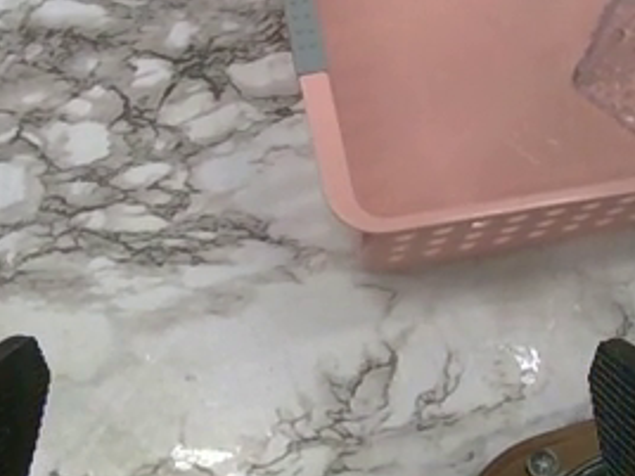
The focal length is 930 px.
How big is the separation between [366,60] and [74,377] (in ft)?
0.63

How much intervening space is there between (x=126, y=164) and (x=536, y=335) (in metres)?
0.20

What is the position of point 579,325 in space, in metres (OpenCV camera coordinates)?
(0.113, 0.038, 0.396)

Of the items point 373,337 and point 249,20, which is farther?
point 249,20

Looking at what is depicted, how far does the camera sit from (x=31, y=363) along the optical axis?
0.484 ft

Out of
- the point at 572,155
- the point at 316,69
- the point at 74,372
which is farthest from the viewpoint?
the point at 572,155

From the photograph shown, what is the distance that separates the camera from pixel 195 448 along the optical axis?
381 millimetres

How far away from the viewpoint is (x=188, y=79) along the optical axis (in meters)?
0.43

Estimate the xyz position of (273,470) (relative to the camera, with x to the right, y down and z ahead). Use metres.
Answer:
(-0.018, 0.094, 0.378)

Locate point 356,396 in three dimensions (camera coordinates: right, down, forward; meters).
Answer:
(0.016, 0.066, 0.387)

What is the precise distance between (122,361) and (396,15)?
203 mm

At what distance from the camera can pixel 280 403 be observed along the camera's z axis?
38.7 centimetres

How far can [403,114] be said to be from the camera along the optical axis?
42.5 cm

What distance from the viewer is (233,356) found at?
393 mm

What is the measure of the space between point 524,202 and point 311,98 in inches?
3.35

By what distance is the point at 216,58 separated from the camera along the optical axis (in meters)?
0.44

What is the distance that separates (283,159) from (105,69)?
0.310 ft

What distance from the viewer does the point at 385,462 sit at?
14.90 inches

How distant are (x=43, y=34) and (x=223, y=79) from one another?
0.09m

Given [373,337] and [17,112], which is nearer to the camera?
[373,337]

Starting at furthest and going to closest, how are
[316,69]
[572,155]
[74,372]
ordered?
[572,155] > [74,372] > [316,69]

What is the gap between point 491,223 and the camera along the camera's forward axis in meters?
0.34
